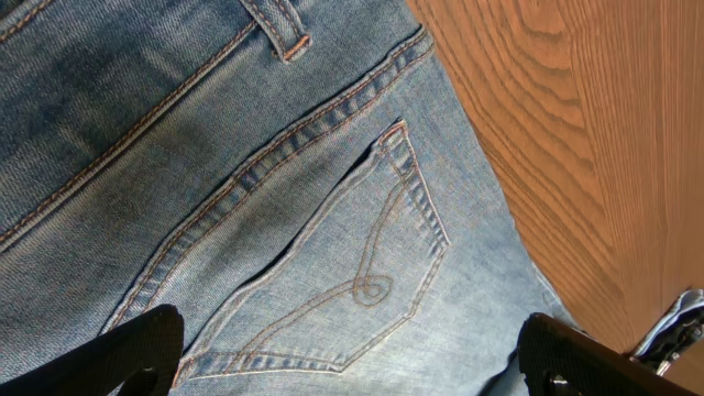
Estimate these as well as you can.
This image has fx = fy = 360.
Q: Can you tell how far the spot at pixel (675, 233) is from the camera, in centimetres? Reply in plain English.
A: Maybe 52.0 cm.
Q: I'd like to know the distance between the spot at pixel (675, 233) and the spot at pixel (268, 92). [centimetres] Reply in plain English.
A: Somewhere around 63.9 cm.
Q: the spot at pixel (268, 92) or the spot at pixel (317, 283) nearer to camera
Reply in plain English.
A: The spot at pixel (268, 92) is closest.
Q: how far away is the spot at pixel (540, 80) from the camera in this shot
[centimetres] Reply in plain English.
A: About 22.6 cm.
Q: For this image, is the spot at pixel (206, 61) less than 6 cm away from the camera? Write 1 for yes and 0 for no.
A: 0
